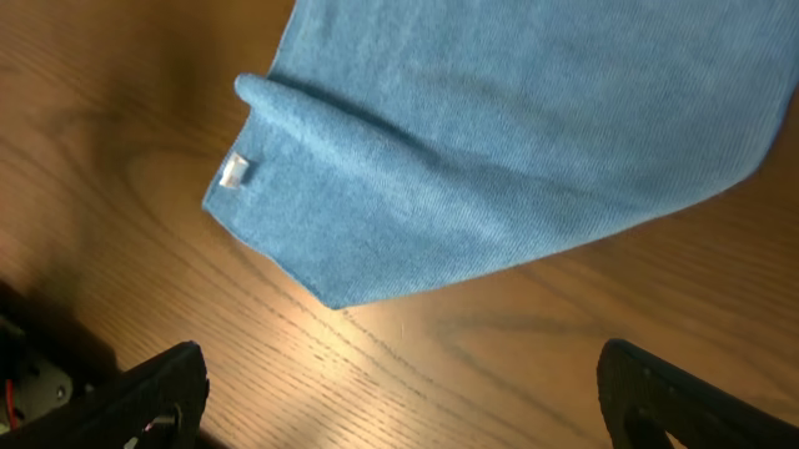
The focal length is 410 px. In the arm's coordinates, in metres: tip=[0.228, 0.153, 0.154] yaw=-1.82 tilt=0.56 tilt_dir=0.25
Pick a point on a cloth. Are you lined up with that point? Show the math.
Cloth: at (476, 131)
Going straight down, the gripper lands at: (473, 293)
Error right in the image ≈ 0.004 m
Error up in the image ≈ 0.099 m
Image right, in the arm's axes = (cos(yaw), sin(yaw)) = (cos(-1.82), sin(-1.82)) = (-0.247, -0.969)
Image up, in the arm's axes = (-sin(yaw), cos(yaw)) = (0.969, -0.247)
Move = error right × image right + error up × image up = 0.004 × (-0.247, -0.969) + 0.099 × (0.969, -0.247) = (0.095, -0.028) m
Target = tip + move = (0.228, 0.153) + (0.095, -0.028) = (0.323, 0.125) m
Length of the move = √(0.095² + (-0.028)²) = 0.099 m
Lined up (within 0.02 m)? 0.099 ≥ 0.02, so no
